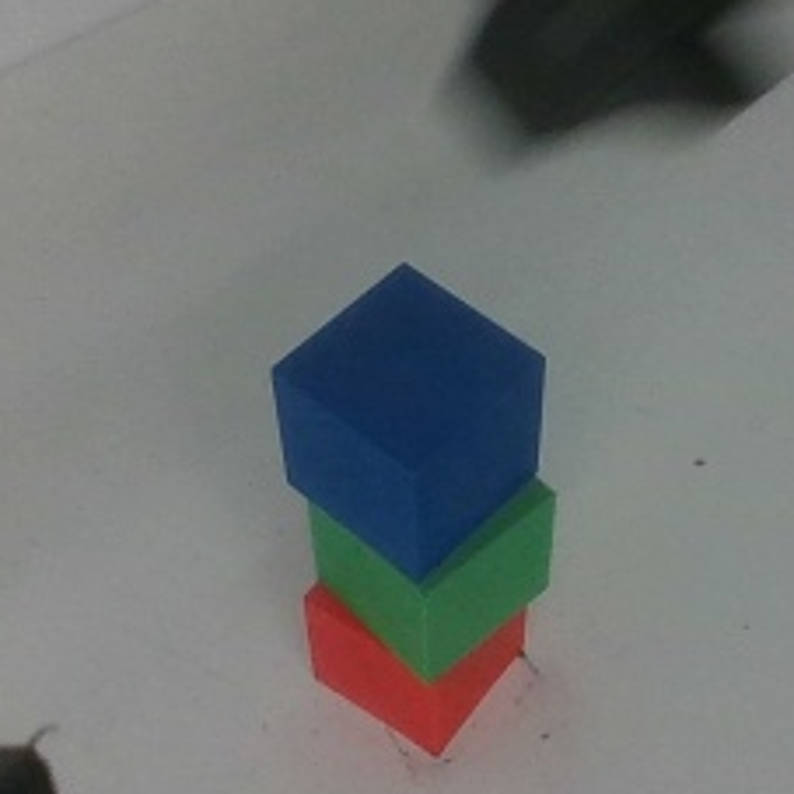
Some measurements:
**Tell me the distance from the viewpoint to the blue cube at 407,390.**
0.398m from the camera.

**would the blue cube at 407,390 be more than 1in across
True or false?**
True

